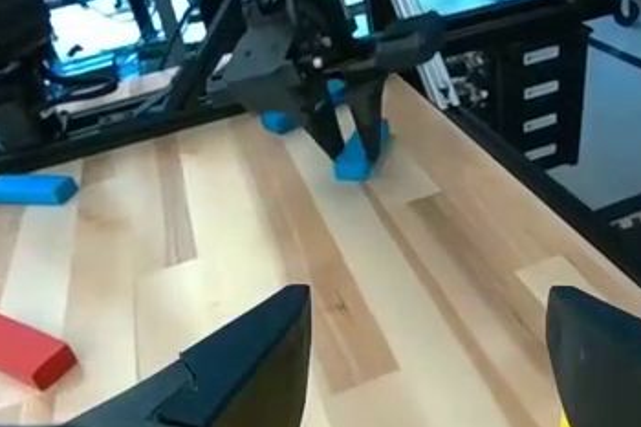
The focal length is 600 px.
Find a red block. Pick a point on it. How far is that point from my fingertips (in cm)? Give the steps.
Where the fingertips would meet: at (434, 314), depth ≈ 11.0 cm
Red block: at (33, 358), depth ≈ 32.5 cm
Ahead = object depth - fingertip depth = 32.5 - 11.0 = 21.5 cm
Right of the fingertips ≈ -20.0 cm
Down from the fingertips ≈ 6.2 cm
Straight-line distance = sqrt(ahead^2 + right^2 + down^2) = sqrt(21.5^2 + (-20.0)^2 + 6.2^2) = 30.0 cm
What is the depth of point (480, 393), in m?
0.285
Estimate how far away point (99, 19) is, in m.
2.691
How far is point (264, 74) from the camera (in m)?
0.351
